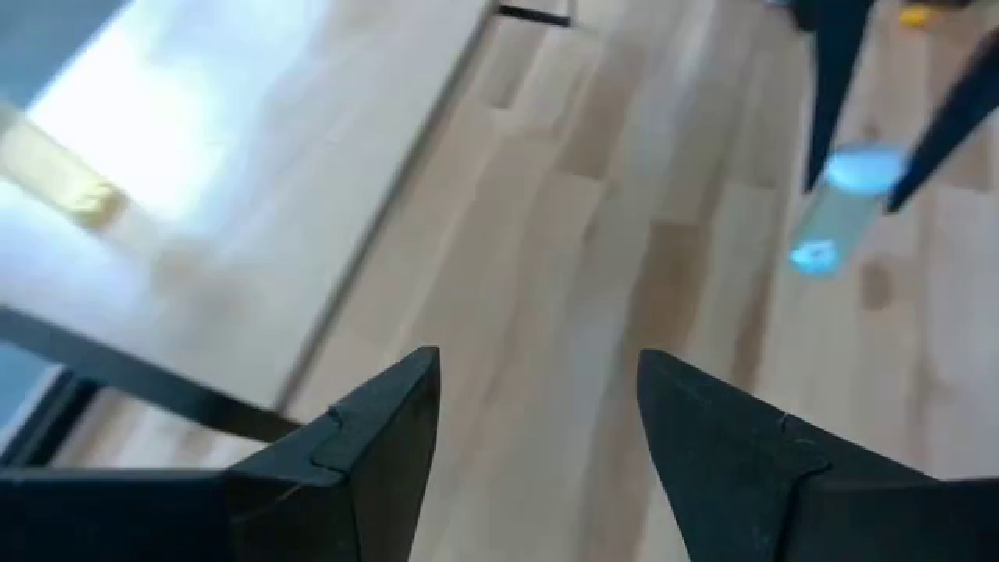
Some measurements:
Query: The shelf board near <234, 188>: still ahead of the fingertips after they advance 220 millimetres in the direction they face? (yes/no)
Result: no
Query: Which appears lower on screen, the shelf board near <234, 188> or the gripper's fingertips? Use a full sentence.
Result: The gripper's fingertips are lower in the picture.
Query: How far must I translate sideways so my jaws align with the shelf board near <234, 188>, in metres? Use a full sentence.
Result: The left/right displacement of the shelf board near <234, 188> relative to the tool tip is 0.128 metres left.
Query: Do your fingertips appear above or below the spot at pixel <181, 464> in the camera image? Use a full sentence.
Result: The fingertips appear above the spot at pixel <181, 464> in the camera image.
